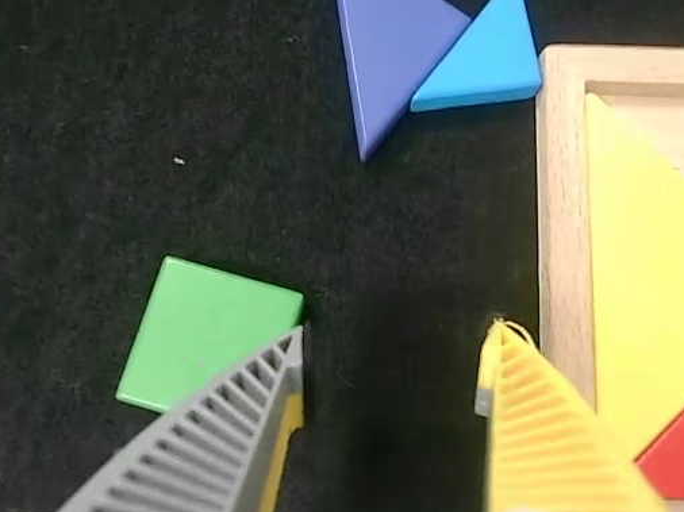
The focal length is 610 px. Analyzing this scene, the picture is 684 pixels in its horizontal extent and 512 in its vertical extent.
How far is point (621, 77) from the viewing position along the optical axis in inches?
6.36

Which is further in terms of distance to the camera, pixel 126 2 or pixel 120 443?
pixel 126 2

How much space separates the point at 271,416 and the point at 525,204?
92 mm

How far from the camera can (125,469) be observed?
3.48 inches

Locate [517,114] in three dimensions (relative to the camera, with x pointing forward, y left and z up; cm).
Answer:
(16.5, -4.7, 3.8)

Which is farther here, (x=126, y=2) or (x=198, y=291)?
(x=126, y=2)

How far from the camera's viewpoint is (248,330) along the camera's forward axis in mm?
145

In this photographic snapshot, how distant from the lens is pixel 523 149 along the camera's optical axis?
0.16m

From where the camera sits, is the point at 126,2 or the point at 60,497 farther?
the point at 126,2

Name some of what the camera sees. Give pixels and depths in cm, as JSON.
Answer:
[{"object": "blue triangle", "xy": [484, 50], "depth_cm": 16.2}, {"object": "purple triangle", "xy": [389, 37], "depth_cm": 16.2}, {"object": "green square", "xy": [210, 333], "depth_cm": 14.5}]

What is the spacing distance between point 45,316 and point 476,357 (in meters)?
0.11

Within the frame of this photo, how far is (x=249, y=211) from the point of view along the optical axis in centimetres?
16.1

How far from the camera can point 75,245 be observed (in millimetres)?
159

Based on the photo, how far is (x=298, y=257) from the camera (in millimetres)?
158

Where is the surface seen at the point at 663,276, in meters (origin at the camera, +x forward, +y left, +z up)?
(0.153, -0.079, -0.005)

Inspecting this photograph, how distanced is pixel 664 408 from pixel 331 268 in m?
0.09

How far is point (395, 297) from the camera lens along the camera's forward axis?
0.16 metres

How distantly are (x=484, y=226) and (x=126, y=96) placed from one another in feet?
0.34
